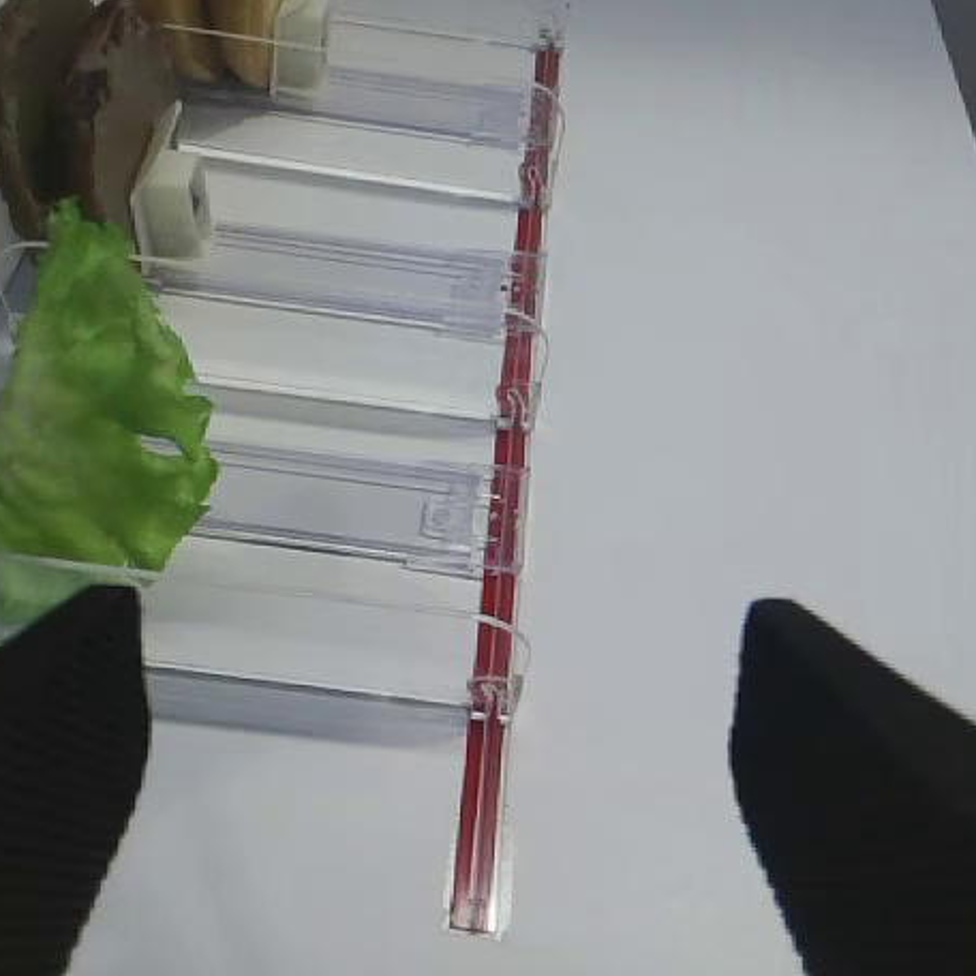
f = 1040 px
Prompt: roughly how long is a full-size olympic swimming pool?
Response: about 50 metres

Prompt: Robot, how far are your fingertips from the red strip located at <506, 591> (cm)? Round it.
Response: 20

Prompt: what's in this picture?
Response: a close-up of clear plastic dividers joined to a long red strip on a pale surface, with a green lettuce leaf and some brownish food at the left and dark gripper fingers at the bottom.

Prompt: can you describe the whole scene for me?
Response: two black gripper fingers reach in from the bottom corners over a plain whitish-grey surface. a red strip in a clear holder runs from top to bottom, with several transparent plastic pieces sticking out to its left. a leaf of lettuce sits on the left side, with some brown and tan food items above it.

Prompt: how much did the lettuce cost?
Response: can't tell from the photo

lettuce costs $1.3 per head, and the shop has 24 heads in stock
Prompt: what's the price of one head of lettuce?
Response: one head of lettuce costs $1.3.

